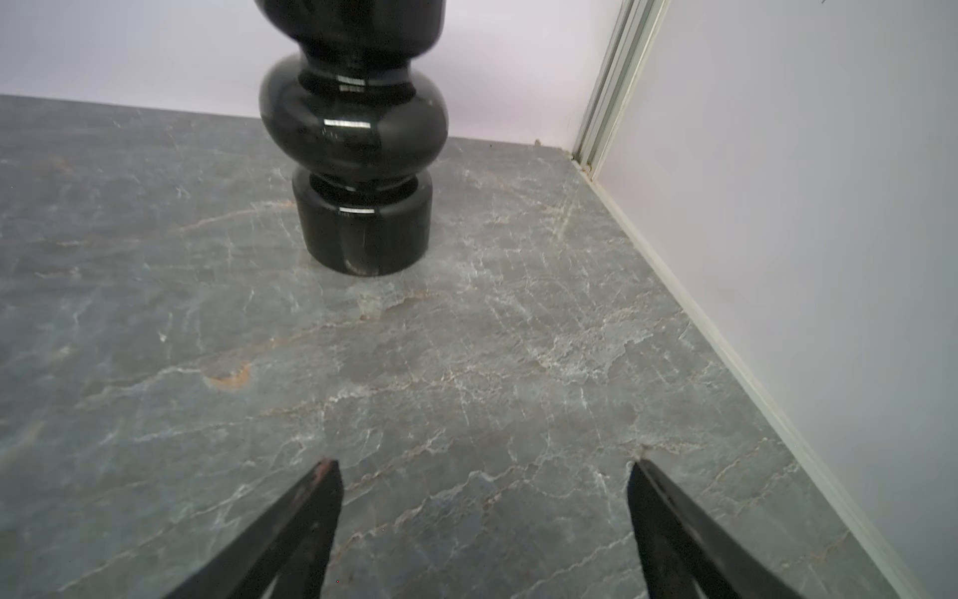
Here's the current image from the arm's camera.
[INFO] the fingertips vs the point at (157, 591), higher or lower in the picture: Higher
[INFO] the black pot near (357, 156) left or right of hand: Left
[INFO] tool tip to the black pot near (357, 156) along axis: 12.3cm
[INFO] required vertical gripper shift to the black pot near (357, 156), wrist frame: 6.8cm up
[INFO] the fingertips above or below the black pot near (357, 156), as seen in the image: Below
